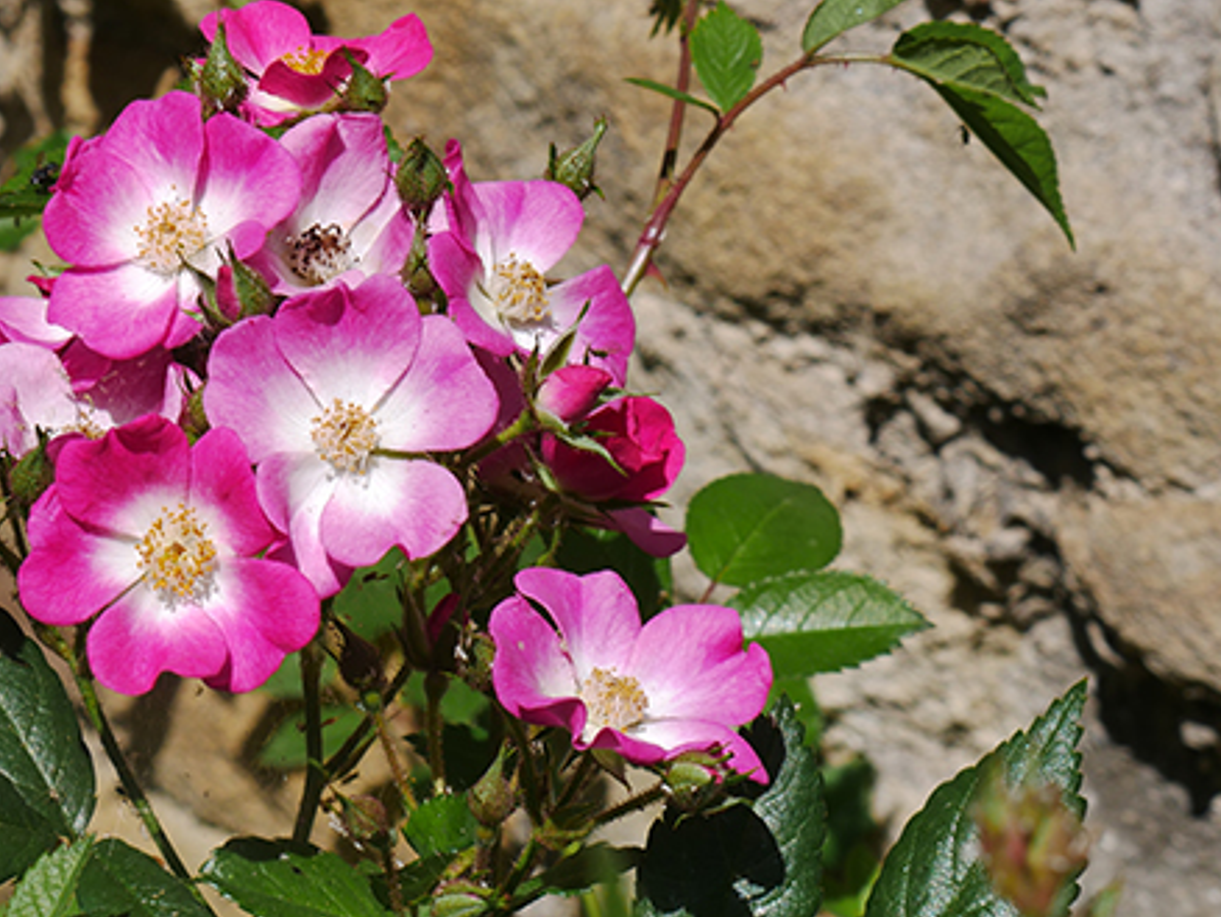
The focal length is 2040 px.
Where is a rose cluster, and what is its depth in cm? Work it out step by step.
Location: (330, 394)
Edge pixels: (54, 210), (765, 695)
Size in the image = √((765 − 54)² + (695 − 210)²) = 861 px
Actual size ≈ 13.7 cm
Distance from the camera = focal length × actual size / size in the image = 2040 × 13.7 / 861 = 32.5 cm
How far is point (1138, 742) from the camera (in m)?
0.463
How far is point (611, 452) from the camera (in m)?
0.311
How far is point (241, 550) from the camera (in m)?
0.314
